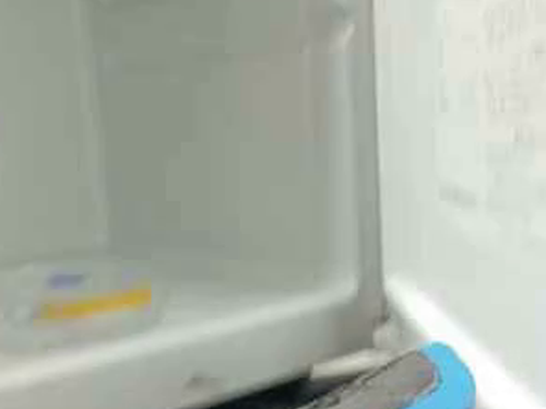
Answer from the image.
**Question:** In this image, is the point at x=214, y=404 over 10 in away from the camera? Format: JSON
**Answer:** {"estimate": true}

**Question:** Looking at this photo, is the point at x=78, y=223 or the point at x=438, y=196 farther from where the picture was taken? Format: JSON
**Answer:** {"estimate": "point at x=78, y=223"}

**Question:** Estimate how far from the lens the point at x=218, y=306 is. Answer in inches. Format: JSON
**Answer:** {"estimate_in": 15.8}

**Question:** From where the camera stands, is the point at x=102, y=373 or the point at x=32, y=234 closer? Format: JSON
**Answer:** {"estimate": "point at x=102, y=373"}

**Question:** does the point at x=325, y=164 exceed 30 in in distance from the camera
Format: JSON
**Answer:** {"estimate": false}

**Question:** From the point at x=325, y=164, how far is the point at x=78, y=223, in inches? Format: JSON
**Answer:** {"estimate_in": 10.1}

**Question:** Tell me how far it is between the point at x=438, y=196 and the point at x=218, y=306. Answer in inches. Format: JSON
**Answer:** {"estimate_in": 5.8}

